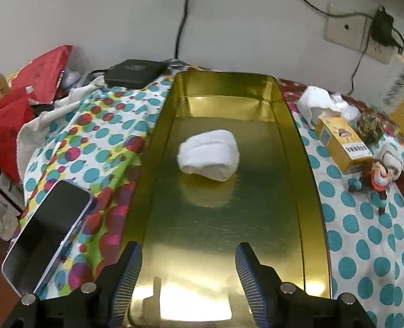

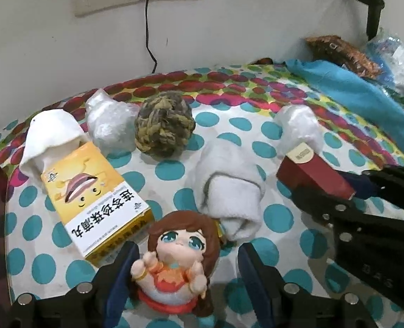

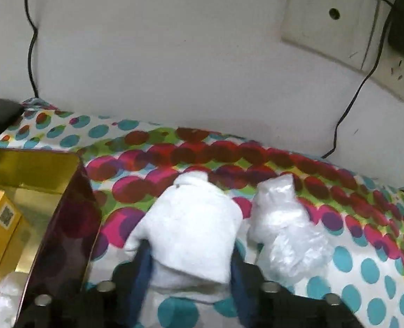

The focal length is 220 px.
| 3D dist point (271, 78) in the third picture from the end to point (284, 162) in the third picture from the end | 14.5 cm. |
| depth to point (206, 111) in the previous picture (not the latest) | 23.5 cm. |
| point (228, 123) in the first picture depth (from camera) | 30.9 cm. |
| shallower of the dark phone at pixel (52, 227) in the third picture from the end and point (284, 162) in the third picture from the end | The dark phone at pixel (52, 227) in the third picture from the end. |
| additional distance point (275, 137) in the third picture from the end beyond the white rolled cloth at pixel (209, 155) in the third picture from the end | 8.2 cm. |
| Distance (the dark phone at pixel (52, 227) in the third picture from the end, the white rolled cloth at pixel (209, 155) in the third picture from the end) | 19.2 cm. |
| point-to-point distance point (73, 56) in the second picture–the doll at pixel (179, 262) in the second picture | 29.0 cm. |
